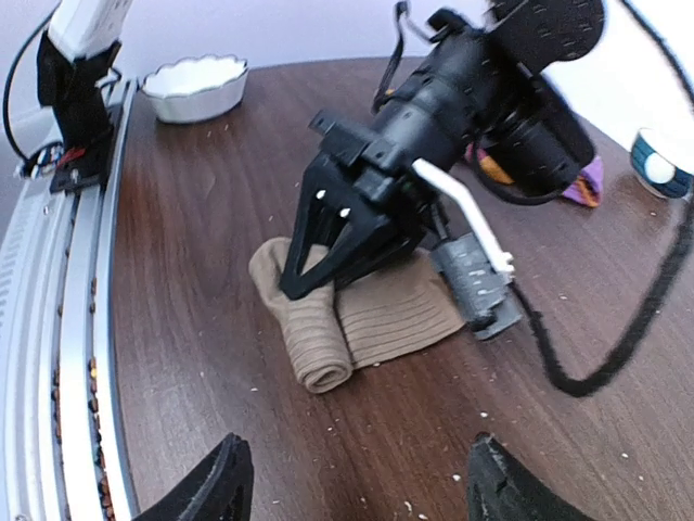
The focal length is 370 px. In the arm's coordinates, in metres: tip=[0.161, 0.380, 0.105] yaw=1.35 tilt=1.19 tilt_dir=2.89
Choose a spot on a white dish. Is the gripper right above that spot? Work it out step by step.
White dish: at (198, 102)
Spot straight below the gripper: (344, 497)
Offset right in the picture ≈ -0.173 m
Offset up in the picture ≈ 0.361 m
Picture right, in the arm's axes = (cos(yaw), sin(yaw)) = (cos(1.35), sin(1.35)) = (0.219, 0.976)
Picture up, in the arm's axes = (-sin(yaw), cos(yaw)) = (-0.976, 0.219)
Move = offset right · picture right + offset up · picture up = -0.173 · (0.219, 0.976) + 0.361 · (-0.976, 0.219) = (-0.390, -0.090) m
Goal = tip + move = (0.161, 0.380) + (-0.390, -0.090) = (-0.229, 0.290) m
Length of the move = √((-0.390)² + (-0.090)²) = 0.400 m
Lined up (within 0.02 m)? 0.400 ≥ 0.02, so no
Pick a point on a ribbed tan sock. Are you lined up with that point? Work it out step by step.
Ribbed tan sock: at (396, 312)
Spot straight below the gripper: (344, 497)
Offset right in the picture ≈ 0.033 m
Offset up in the picture ≈ 0.116 m
Picture right, in the arm's axes = (cos(yaw), sin(yaw)) = (cos(1.35), sin(1.35)) = (0.219, 0.976)
Picture up, in the arm's axes = (-sin(yaw), cos(yaw)) = (-0.976, 0.219)
Move = offset right · picture right + offset up · picture up = 0.033 · (0.219, 0.976) + 0.116 · (-0.976, 0.219) = (-0.106, 0.058) m
Goal = tip + move = (0.161, 0.380) + (-0.106, 0.058) = (0.055, 0.438) m
Length of the move = √((-0.106)² + 0.058²) = 0.121 m
Lined up (within 0.02 m)? 0.121 ≥ 0.02, so no
